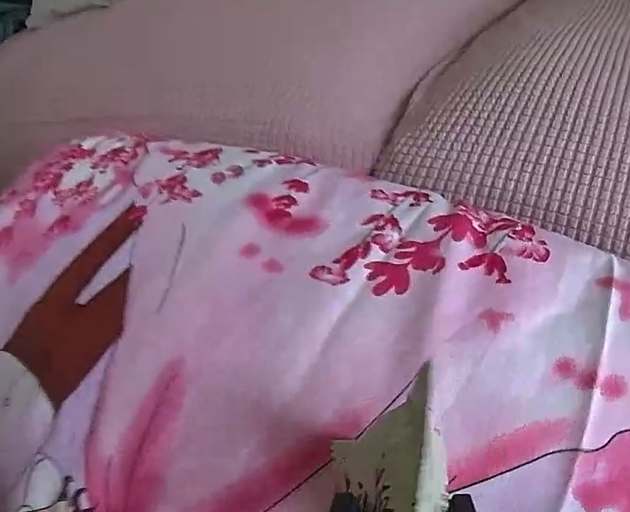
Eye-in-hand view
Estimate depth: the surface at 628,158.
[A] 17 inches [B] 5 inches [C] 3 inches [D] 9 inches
[D] 9 inches
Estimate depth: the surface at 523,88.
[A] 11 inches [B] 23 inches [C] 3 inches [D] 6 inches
[A] 11 inches
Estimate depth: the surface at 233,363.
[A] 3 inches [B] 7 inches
[B] 7 inches
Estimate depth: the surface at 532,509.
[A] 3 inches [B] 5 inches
[B] 5 inches
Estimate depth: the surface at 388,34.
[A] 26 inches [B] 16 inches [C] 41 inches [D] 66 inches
[B] 16 inches
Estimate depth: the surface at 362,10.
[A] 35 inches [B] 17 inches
[B] 17 inches
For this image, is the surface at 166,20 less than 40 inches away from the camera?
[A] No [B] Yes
[B] Yes
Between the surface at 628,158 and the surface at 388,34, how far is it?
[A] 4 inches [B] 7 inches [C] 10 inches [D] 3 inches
[C] 10 inches
